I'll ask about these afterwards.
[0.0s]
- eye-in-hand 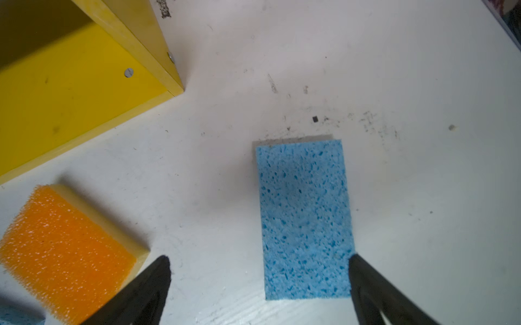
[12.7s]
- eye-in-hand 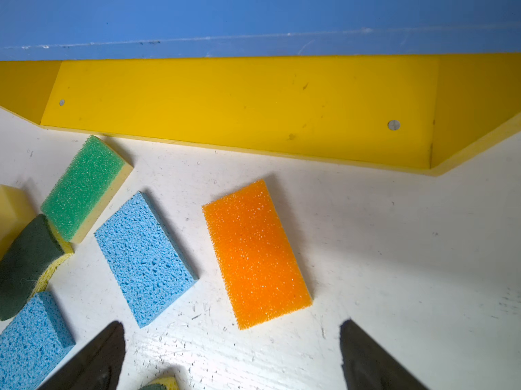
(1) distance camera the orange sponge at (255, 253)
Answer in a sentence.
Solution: Relative to the camera, the orange sponge at (255, 253) sits at a depth of 214 mm.
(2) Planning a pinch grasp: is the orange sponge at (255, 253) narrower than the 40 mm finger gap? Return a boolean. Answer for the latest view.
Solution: false
